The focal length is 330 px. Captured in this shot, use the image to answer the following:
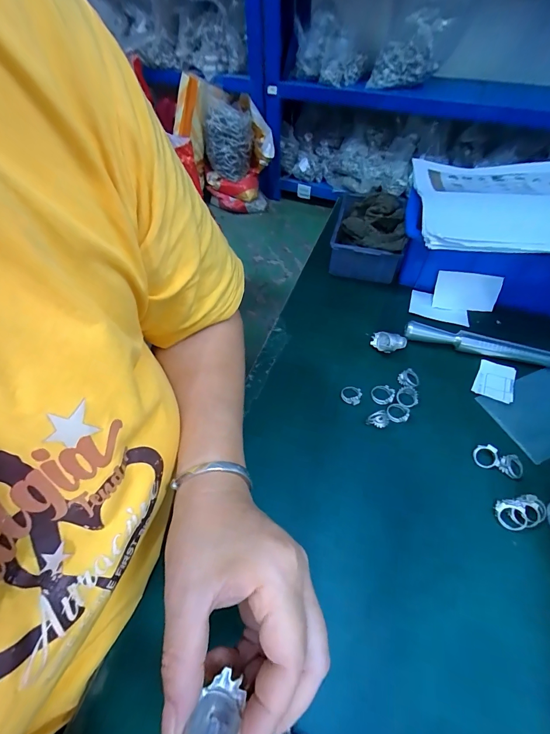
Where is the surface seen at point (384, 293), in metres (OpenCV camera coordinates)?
(0.149, -0.099, 0.450)

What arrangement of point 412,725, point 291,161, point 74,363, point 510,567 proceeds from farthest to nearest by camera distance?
point 291,161
point 510,567
point 412,725
point 74,363

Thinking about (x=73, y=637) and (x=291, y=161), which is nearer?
(x=73, y=637)

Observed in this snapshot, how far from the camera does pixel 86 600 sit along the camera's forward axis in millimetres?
179

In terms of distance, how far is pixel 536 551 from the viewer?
0.273 metres

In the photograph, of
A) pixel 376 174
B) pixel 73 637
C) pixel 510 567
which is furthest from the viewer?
pixel 376 174

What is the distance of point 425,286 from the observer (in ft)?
1.458

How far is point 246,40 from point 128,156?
263.5cm

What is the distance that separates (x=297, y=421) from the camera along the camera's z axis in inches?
13.59

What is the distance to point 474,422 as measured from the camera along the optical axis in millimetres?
340

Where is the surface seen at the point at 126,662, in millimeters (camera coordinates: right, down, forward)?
(-104, 206, 231)

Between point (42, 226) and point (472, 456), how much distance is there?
1.196 feet

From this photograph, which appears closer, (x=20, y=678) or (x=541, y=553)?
(x=20, y=678)

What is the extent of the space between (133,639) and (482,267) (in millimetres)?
495

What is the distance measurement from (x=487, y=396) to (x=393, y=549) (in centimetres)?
19.2

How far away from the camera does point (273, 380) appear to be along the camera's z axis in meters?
0.373

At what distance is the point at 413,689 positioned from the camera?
22.3 cm

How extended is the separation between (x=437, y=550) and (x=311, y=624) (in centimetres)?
16.4

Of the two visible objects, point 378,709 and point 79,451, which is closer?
point 79,451

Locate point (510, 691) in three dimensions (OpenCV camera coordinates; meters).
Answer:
(0.159, 0.218, 0.223)

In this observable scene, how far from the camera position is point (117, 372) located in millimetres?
161

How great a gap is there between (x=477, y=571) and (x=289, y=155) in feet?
8.084

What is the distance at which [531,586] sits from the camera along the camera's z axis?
0.858 ft
